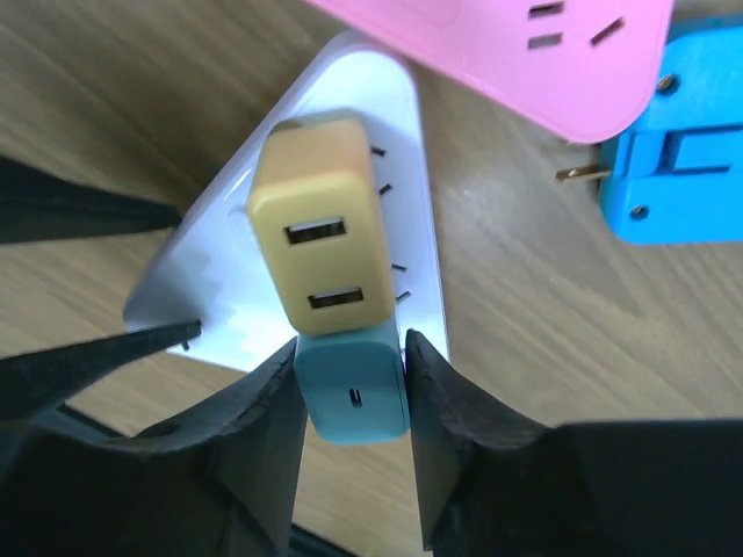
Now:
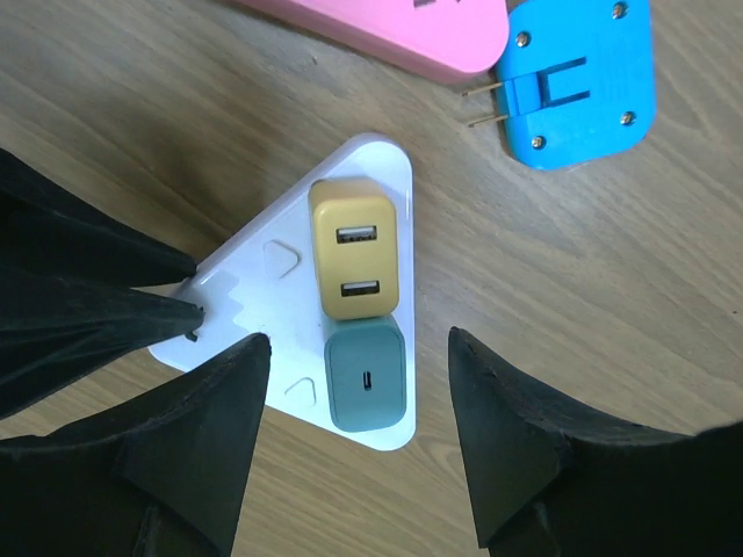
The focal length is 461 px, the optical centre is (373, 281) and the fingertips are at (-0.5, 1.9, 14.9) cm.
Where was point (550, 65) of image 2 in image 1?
[693, 125]
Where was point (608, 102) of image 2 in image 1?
out of view
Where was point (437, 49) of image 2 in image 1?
[543, 109]
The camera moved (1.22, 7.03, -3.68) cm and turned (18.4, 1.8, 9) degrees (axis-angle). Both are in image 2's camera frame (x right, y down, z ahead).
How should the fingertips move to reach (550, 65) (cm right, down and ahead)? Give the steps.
In image 1: (693, 125)
Lens distortion: small
With the camera's turn undone = (693, 125) rotated by (-18.4, -1.8, -9) degrees = (637, 237)
Parallax in y = 237 − 65 = 172 px
Pixels from centre = 237 − 281 = -44 px
Depth = (focal length × move down − pixels from centre × move ahead) ÷ parallax = (461 × 7.03 − (-44) × (-3.68)) ÷ 172 = (3240.83 − 161.92) ÷ 172 = 3078.91 ÷ 172 = 17.9 cm
Right of the camera ≈ 7.0 cm
Down from the camera ≈ -8.5 cm
From the fingertips = (right, down, depth) − fingertips = (7.0, -8.5, 17.9) − (-0.5, 1.9, 14.9) = (7.5, -10.4, 3.0) cm
Would closing now pinch that exact spot? no
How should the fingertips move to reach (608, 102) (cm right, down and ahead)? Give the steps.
In image 1: out of view, so can't triangulate
Depth ≈ 18.0 cm
Right of the camera ≈ 9.3 cm
Down from the camera ≈ -7.1 cm
From the fingertips = (right, down, depth) − fingertips = (9.3, -7.1, 18.0) − (-0.5, 1.9, 14.9) = (9.8, -9.0, 3.1) cm
Would closing now pinch that exact spot? no
